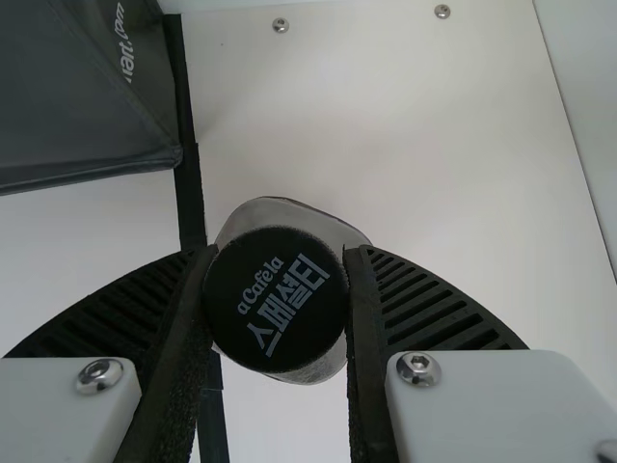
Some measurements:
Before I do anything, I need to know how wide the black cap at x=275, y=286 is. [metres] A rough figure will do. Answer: 0.04 m
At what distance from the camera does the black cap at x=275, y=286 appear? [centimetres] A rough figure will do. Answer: 9 cm
